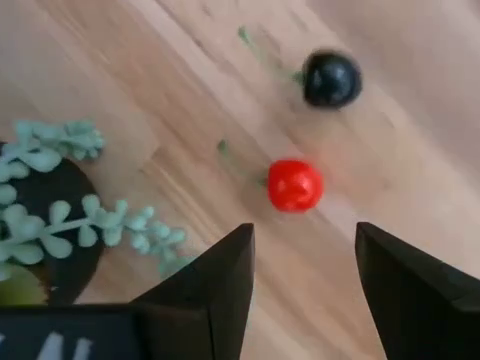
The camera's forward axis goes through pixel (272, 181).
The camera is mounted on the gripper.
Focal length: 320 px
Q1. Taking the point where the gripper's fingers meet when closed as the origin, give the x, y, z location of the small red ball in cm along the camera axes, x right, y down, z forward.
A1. (-0.3, -1.5, 3.2)

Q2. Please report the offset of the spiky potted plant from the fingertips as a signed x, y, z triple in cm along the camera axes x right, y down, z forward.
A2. (-10.8, -0.5, 0.9)

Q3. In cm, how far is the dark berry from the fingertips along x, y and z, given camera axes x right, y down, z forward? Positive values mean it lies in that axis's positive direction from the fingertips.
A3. (1.0, -5.7, 1.4)

